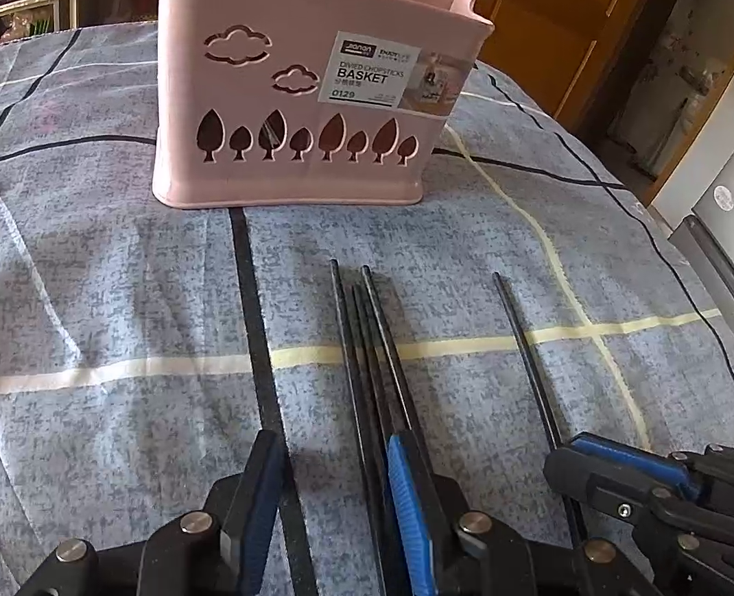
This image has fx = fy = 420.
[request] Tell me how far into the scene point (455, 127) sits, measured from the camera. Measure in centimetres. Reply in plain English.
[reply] Point (455, 127) sits about 32.1 centimetres away.
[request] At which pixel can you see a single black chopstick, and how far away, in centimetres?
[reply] (525, 352), 18.0 centimetres
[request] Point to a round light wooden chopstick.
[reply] I can't see the round light wooden chopstick here.
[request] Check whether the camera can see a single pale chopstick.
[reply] no
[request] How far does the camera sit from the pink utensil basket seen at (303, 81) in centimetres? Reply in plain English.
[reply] That's 16.1 centimetres.
